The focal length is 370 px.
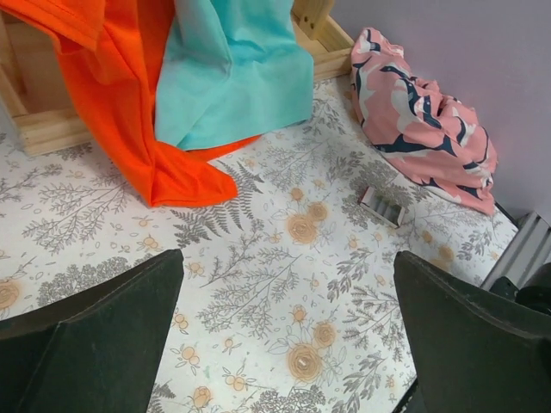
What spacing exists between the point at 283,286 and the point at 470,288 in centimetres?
36.3

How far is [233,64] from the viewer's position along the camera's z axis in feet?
1.748

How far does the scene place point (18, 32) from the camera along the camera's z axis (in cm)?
51.9

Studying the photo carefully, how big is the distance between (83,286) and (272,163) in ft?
0.957

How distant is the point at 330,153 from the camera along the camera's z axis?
1.963ft

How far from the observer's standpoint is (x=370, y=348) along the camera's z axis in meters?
0.444

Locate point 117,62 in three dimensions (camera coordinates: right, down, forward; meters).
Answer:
(-0.134, -0.123, 0.322)

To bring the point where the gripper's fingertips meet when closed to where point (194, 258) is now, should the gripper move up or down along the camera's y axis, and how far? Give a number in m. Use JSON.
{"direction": "down", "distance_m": 0.040}

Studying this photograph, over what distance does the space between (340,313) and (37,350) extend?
16.61 inches

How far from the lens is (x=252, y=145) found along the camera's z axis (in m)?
0.554

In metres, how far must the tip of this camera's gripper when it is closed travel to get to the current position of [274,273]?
0.314

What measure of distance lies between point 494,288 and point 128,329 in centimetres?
59.4

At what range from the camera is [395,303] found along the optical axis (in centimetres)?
48.9

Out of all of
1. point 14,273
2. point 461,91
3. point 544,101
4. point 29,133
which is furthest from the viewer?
point 461,91

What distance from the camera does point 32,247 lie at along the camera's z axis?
1.272 feet

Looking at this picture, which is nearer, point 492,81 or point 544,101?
point 544,101

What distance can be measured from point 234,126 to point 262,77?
9.4 centimetres

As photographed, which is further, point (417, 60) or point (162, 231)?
point (417, 60)

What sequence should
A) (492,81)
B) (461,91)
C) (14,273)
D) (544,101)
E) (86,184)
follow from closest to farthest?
1. (14,273)
2. (86,184)
3. (544,101)
4. (492,81)
5. (461,91)

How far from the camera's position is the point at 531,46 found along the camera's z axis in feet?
1.918

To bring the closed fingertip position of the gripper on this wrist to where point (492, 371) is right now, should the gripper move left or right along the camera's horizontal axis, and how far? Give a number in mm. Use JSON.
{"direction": "right", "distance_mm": 40}

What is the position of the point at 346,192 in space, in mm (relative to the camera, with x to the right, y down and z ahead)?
(110, -22, 567)

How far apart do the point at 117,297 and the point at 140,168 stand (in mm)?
342

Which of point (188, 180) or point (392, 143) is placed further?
point (392, 143)

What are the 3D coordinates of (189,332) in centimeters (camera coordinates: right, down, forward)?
(-8.9, 13.3, 39.2)

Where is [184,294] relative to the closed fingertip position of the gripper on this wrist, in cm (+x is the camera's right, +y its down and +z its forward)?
(-10.5, 7.7, 26.2)

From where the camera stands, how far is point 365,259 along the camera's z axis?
0.512 m
